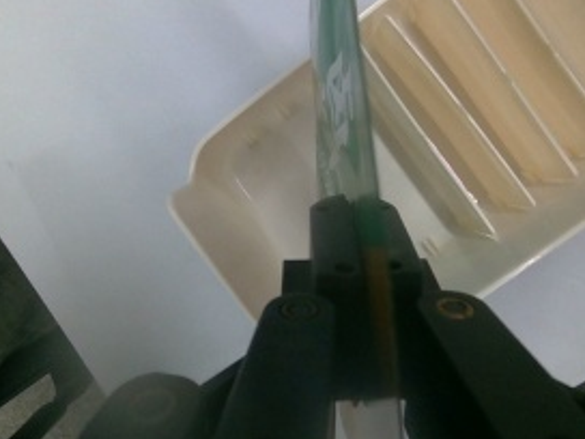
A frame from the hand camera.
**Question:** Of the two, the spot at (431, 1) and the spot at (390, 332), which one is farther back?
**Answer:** Comparing how far the spot at (431, 1) and the spot at (390, 332) are from the camera, the farther is the spot at (431, 1).

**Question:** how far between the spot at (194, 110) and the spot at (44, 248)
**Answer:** The spot at (194, 110) and the spot at (44, 248) sit about 14.6 cm from each other.

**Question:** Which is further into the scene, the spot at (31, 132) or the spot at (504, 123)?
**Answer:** Measured from the camera, the farther of the spot at (31, 132) and the spot at (504, 123) is the spot at (31, 132).

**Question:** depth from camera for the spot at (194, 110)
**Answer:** From where the picture was taken, the spot at (194, 110) is about 30.6 cm away.

